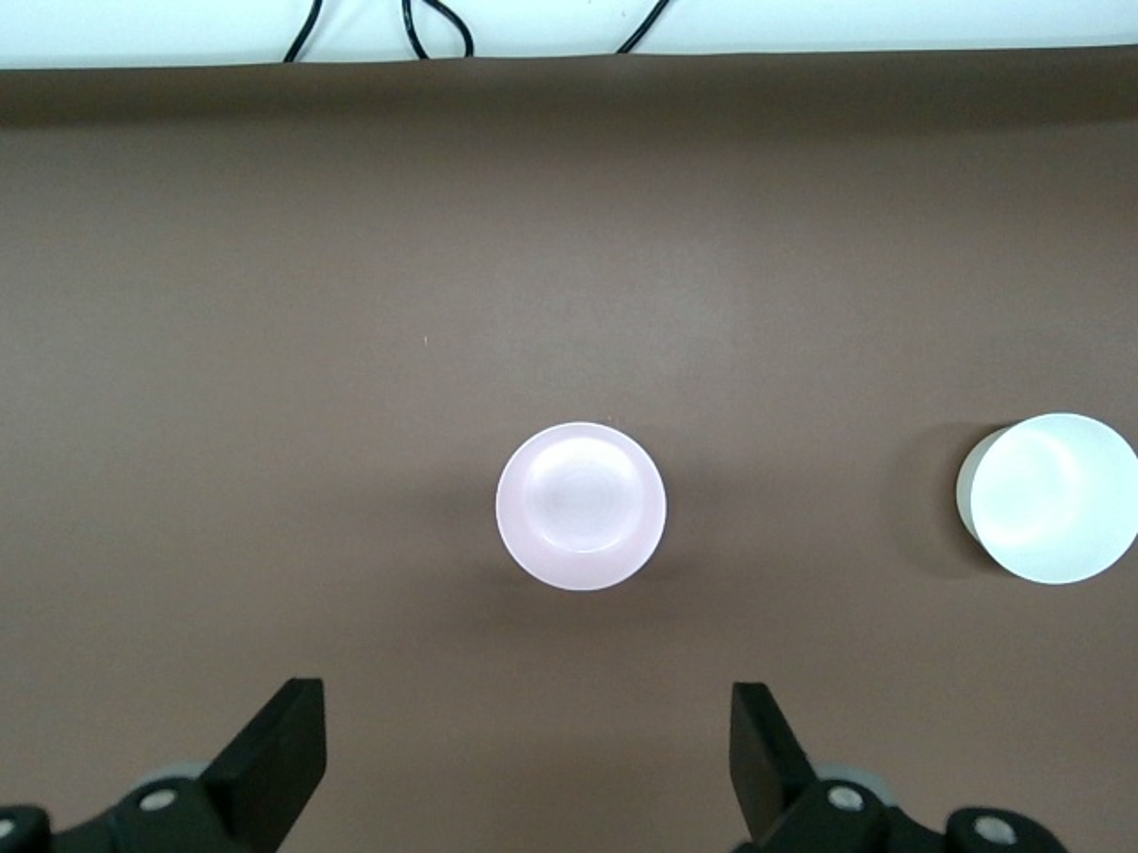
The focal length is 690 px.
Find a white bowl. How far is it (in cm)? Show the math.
Location: (1049, 500)
Edges: (1046, 414), (1046, 583)
Apparent size = 583 - 414 = 169 px
Actual size: about 12.0 cm
Distance = focal length * actual size / apparent size = 690 * 12.0 / 169 = 49.0 cm
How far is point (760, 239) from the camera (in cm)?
50.9
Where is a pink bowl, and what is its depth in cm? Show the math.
Location: (582, 507)
Edges: (495, 507), (665, 507)
Apparent size = 665 - 495 = 170 px
Actual size: about 12.3 cm
Distance = focal length * actual size / apparent size = 690 * 12.3 / 170 = 49.9 cm
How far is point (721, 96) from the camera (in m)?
0.504
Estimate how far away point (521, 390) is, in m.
0.524
